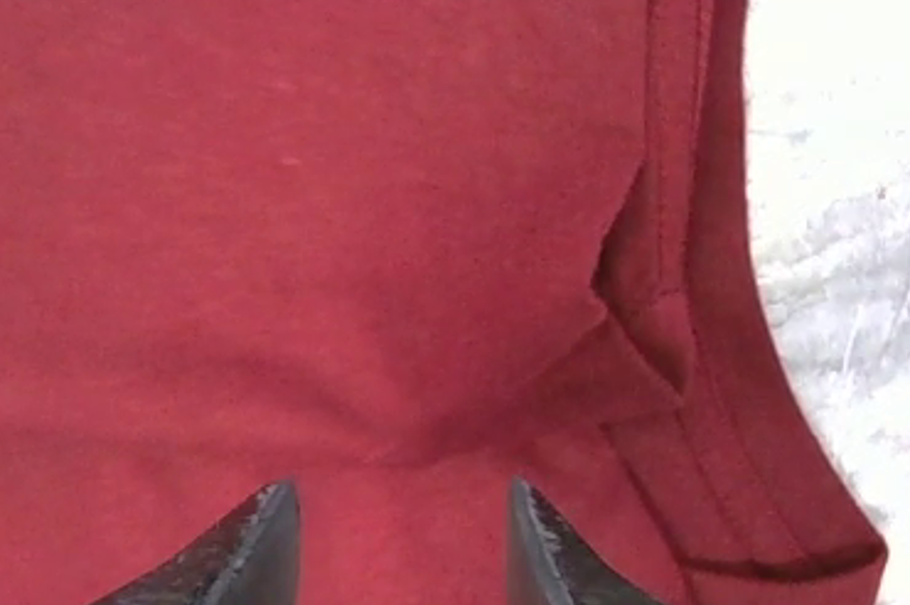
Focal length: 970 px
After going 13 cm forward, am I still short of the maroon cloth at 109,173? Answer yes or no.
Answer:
No
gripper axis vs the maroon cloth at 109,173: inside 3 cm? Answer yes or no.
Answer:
No
